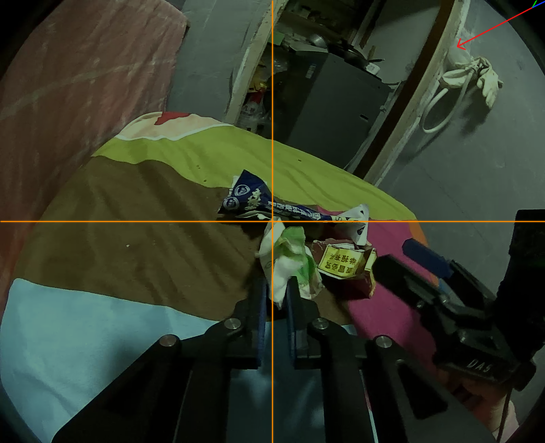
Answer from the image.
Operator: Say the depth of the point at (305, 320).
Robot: Approximately 8.3 centimeters.
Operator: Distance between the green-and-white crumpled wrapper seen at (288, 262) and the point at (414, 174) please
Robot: Approximately 99.2 centimeters.
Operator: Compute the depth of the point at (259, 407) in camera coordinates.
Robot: Approximately 7.8 centimeters.
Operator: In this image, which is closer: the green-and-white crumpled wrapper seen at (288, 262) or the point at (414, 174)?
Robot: The green-and-white crumpled wrapper seen at (288, 262).
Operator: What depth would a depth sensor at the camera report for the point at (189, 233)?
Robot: Approximately 14.1 centimeters.
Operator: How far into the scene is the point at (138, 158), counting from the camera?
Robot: Approximately 18.1 centimeters.
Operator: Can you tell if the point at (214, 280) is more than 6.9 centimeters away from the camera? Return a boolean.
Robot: True
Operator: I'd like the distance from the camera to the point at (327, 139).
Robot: Approximately 110.9 centimeters.
